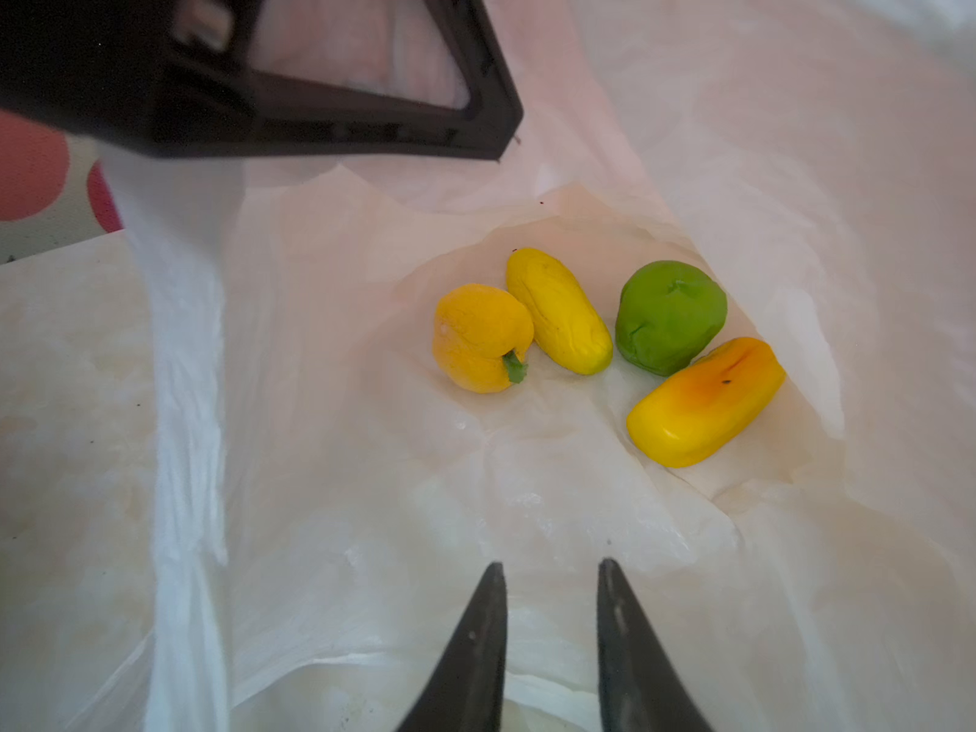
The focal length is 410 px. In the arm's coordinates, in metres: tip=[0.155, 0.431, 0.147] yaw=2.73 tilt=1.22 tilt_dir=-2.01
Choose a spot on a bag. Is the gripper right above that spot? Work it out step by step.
Bag: at (402, 507)
Spot straight below the gripper: (516, 672)
Gap right in the image ~ -0.068 m
Gap up in the image ~ 0.071 m
Image right, in the arm's axes = (cos(yaw), sin(yaw)) = (cos(2.73), sin(2.73)) = (-0.916, 0.400)
Image up, in the arm's axes = (-sin(yaw), cos(yaw)) = (-0.400, -0.916)
Move = gap right * image right + gap up * image up = -0.068 * (-0.916, 0.400) + 0.071 * (-0.400, -0.916) = (0.034, -0.092) m
Goal = tip + move = (0.155, 0.431) + (0.034, -0.092) = (0.189, 0.339) m
Length of the move = sqrt(0.034**2 + (-0.092)**2) = 0.098 m
Lined up (within 0.02 m)? 0.098 >= 0.02, so no
